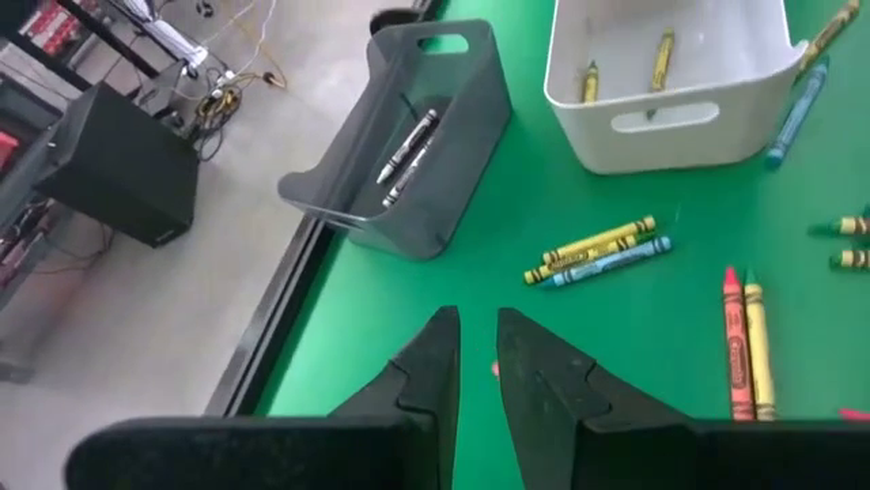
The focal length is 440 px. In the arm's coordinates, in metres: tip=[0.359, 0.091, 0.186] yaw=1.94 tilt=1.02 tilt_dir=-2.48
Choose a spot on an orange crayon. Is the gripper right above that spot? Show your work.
Orange crayon: at (732, 290)
Going straight down, the gripper lands at: (596, 453)
Error right in the image ≈ 0.093 m
Error up in the image ≈ 0.077 m
Image right, in the arm's axes = (cos(yaw), sin(yaw)) = (cos(1.94), sin(1.94)) = (-0.361, 0.933)
Image up, in the arm's axes = (-sin(yaw), cos(yaw)) = (-0.933, -0.361)
Move = error right × image right + error up × image up = 0.093 × (-0.361, 0.933) + 0.077 × (-0.933, -0.361) = (-0.105, 0.059) m
New position = tip + move = (0.359, 0.091) + (-0.105, 0.059) = (0.254, 0.150) m
Distance to move = √((-0.105)² + 0.059²) = 0.120 m
Lined up (within 0.02 m)? 0.120 ≥ 0.02, so no
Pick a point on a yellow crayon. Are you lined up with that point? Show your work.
Yellow crayon: at (645, 225)
Going straight down, the gripper lands at: (596, 453)
Error right in the image ≈ 0.060 m
Error up in the image ≈ 0.132 m
Image right, in the arm's axes = (cos(yaw), sin(yaw)) = (cos(1.94), sin(1.94)) = (-0.361, 0.933)
Image up, in the arm's axes = (-sin(yaw), cos(yaw)) = (-0.933, -0.361)
Move = error right × image right + error up × image up = 0.060 × (-0.361, 0.933) + 0.132 × (-0.933, -0.361) = (-0.145, 0.008) m
New position = tip + move = (0.359, 0.091) + (-0.145, 0.008) = (0.214, 0.099) m
Distance to move = √((-0.145)² + 0.008²) = 0.145 m
Lined up (within 0.02 m)? 0.145 ≥ 0.02, so no
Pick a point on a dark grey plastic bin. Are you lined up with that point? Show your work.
Dark grey plastic bin: at (430, 76)
Going straight down, the gripper lands at: (596, 453)
Error right in the image ≈ -0.085 m
Error up in the image ≈ 0.342 m
Image right, in the arm's axes = (cos(yaw), sin(yaw)) = (cos(1.94), sin(1.94)) = (-0.361, 0.933)
Image up, in the arm's axes = (-sin(yaw), cos(yaw)) = (-0.933, -0.361)
Move = error right × image right + error up × image up = -0.085 × (-0.361, 0.933) + 0.342 × (-0.933, -0.361) = (-0.288, -0.203) m
New position = tip + move = (0.359, 0.091) + (-0.288, -0.203) = (0.071, -0.112) m
Distance to move = √((-0.288)² + (-0.203)²) = 0.352 m
Lined up (within 0.02 m)? 0.352 ≥ 0.02, so no
